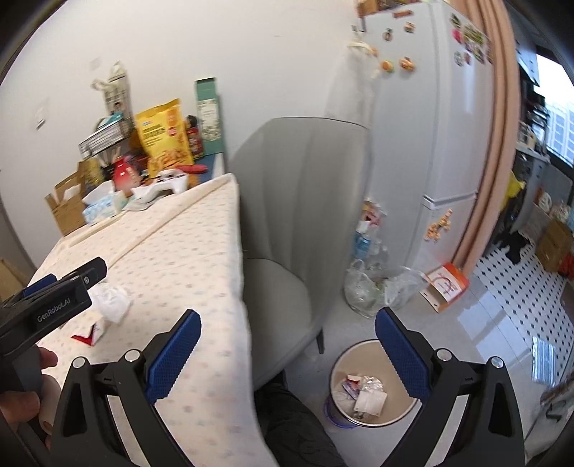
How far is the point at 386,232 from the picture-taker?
1.11 meters

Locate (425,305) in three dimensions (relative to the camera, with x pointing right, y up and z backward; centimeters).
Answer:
(76.9, -32.8, -101.6)

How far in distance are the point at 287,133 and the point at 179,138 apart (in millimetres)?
435

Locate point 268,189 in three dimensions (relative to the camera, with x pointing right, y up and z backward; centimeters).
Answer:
(-5.7, 17.2, -65.3)

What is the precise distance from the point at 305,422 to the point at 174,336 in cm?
41.5

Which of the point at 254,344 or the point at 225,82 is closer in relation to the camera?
the point at 254,344

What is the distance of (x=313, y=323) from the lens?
0.56 meters

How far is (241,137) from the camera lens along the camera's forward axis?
937 millimetres

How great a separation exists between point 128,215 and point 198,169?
286mm

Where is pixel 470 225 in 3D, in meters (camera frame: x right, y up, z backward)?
(1.025, 0.120, -0.914)

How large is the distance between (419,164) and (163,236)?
0.92m

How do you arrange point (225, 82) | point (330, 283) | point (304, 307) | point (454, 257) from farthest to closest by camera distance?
point (454, 257) → point (225, 82) → point (304, 307) → point (330, 283)

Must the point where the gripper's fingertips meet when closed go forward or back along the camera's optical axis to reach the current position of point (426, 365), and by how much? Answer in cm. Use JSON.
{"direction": "back", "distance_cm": 7.0}

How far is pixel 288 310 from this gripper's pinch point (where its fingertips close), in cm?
49.2

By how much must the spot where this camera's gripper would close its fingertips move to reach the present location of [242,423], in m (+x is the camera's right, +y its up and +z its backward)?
(-0.044, -0.134, -0.030)

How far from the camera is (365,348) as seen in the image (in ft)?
1.73

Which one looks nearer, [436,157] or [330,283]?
[330,283]

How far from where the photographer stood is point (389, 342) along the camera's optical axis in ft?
0.28

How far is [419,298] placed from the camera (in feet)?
3.48

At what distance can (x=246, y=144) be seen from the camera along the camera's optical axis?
0.64 metres

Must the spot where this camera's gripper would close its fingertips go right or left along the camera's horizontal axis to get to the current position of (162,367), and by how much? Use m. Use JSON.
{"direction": "left", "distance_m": 0.048}

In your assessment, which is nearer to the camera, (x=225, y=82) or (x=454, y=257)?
(x=225, y=82)

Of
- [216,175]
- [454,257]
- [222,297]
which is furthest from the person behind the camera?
[454,257]

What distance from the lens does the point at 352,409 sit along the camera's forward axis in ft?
1.78

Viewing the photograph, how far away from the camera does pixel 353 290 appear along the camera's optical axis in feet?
3.25

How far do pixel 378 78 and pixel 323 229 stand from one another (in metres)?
0.82

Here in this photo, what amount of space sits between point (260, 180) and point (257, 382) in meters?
0.56
